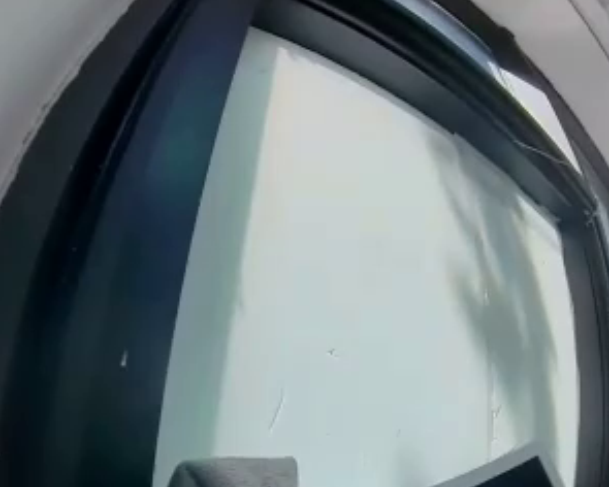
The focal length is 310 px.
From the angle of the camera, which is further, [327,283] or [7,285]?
[327,283]

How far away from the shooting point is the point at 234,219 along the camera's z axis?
274mm

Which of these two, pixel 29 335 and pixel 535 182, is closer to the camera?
pixel 29 335

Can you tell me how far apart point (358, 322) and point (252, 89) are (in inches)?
11.22

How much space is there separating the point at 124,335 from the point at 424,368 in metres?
0.30

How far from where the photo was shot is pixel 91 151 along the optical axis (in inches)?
5.80

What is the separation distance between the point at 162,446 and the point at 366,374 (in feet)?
0.63

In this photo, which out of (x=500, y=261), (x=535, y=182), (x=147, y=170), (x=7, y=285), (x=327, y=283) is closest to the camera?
(x=7, y=285)

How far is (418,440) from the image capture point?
272 millimetres

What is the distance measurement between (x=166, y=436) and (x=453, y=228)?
1.423ft

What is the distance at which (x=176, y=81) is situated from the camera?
0.673 feet

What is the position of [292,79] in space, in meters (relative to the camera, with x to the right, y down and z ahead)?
(-0.012, -0.212, 0.403)

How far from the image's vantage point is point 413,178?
43.5 cm

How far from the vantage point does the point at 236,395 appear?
210 millimetres

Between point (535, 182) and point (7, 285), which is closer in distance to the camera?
point (7, 285)

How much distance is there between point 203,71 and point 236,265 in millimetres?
152

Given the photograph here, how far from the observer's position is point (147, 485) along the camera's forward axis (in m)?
0.09

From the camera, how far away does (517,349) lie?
42.2cm

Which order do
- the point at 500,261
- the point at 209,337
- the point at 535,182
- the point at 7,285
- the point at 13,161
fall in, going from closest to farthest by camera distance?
the point at 7,285, the point at 13,161, the point at 209,337, the point at 500,261, the point at 535,182

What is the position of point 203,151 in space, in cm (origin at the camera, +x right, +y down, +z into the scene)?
(-5.9, -5.8, 18.8)

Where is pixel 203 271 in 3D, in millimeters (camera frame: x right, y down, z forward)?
(-80, 20, 240)

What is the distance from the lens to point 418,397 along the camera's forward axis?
0.29 m

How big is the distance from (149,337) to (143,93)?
161 millimetres
